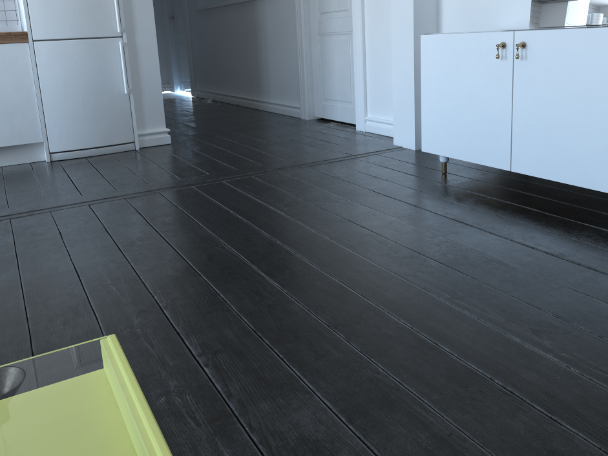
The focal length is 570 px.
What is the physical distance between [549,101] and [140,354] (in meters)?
1.80

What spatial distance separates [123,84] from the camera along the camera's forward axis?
3979 millimetres

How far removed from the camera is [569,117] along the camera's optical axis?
2193 mm

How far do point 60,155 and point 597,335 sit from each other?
354 cm

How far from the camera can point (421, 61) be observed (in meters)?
2.86

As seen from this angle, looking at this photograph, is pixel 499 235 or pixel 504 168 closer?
pixel 499 235

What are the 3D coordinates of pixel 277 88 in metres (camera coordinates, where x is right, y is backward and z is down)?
(-0.27, -5.60, -1.40)

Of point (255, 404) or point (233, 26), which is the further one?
point (233, 26)

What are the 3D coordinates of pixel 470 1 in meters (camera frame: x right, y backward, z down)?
(0.97, -3.19, -1.32)

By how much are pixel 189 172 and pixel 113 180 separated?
432 millimetres

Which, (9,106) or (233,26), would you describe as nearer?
(9,106)

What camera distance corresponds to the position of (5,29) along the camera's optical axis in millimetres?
4120

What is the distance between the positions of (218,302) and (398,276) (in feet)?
1.86

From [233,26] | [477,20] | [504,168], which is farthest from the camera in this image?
[233,26]

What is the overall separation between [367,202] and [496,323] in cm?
116

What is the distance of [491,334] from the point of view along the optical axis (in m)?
1.47

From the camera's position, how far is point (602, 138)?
2096 millimetres

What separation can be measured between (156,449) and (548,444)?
391cm

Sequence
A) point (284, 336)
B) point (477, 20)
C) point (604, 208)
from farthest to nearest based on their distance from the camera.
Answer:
point (477, 20), point (604, 208), point (284, 336)

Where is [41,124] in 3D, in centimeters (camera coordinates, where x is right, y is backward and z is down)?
(-179, -382, -70)

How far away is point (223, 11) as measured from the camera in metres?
6.42

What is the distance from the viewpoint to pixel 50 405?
853 centimetres

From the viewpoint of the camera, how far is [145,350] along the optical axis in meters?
1.49
